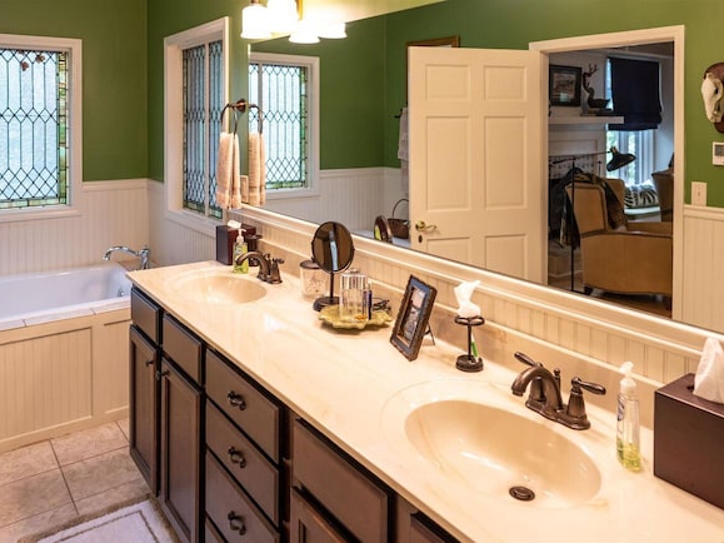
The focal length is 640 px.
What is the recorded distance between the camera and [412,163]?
77.8 inches

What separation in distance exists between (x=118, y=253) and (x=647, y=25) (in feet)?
13.0

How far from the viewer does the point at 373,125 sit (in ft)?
7.15

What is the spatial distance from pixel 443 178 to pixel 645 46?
689mm

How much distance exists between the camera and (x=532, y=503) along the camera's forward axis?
124 cm

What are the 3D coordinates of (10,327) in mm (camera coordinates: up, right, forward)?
(-266, -1679, 3060)

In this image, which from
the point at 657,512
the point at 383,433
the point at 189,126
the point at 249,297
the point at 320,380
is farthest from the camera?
the point at 189,126

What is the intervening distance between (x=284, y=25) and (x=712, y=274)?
1.94 meters

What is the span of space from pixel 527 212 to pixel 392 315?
0.59 meters

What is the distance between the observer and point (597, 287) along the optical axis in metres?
1.46

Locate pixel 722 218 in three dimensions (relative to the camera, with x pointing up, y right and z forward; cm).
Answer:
(10, 69, 122)

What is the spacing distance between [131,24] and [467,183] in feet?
11.5

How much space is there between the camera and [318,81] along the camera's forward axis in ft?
8.38

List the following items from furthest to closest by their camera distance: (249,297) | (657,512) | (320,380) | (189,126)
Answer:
(189,126)
(249,297)
(320,380)
(657,512)

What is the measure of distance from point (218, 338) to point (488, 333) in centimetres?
77

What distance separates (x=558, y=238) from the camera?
1.57 meters

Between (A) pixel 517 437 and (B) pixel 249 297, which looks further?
(B) pixel 249 297

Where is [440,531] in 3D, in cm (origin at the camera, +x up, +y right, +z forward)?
(-43, 13, 105)

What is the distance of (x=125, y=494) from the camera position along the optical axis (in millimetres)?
2767

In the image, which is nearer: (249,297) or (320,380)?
(320,380)

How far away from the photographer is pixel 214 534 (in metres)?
1.98

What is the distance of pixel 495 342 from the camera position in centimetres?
167
